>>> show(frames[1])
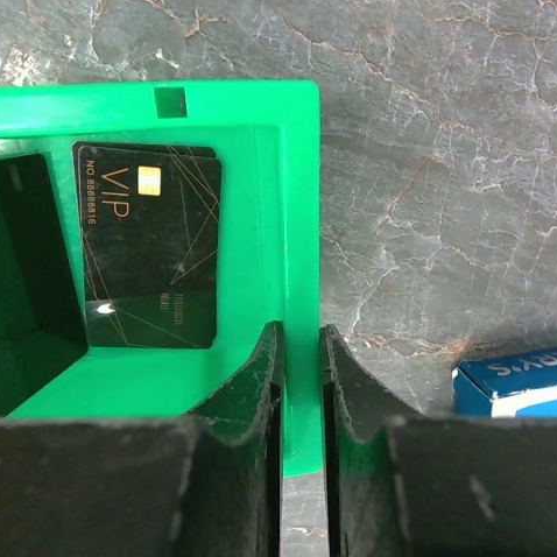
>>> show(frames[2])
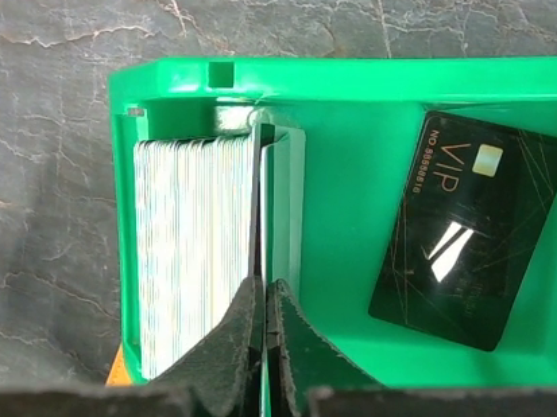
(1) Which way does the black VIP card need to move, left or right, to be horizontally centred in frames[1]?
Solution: right
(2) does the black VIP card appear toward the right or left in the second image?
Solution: right
